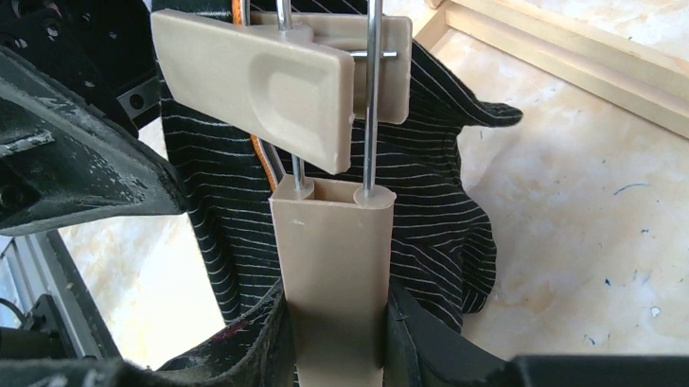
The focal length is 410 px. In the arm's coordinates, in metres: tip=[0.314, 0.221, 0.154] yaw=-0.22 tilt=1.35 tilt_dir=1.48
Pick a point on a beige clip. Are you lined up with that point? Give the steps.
Beige clip: at (331, 222)
Where the gripper would land if lowered straight down: (457, 343)
Offset right in the picture ~ 0.025 m (measured parallel to the ground, though from here the point appears left of the landing spot)
Offset up in the picture ~ -0.003 m
Picture right, in the arm's axes = (cos(yaw), sin(yaw)) = (cos(-0.22), sin(-0.22)) = (0.976, -0.218)
Picture up, in the arm's axes = (-sin(yaw), cos(yaw)) = (0.218, 0.976)
Move = offset right * picture right + offset up * picture up = 0.025 * (0.976, -0.218) + (-0.003) * (0.218, 0.976) = (0.024, -0.008) m
Goal = tip + move = (0.314, 0.221) + (0.024, -0.008) = (0.338, 0.213) m
Distance to move = sqrt(0.024**2 + (-0.008)**2) = 0.025 m
Lined up (within 0.02 m)? 0.025 >= 0.02, so no
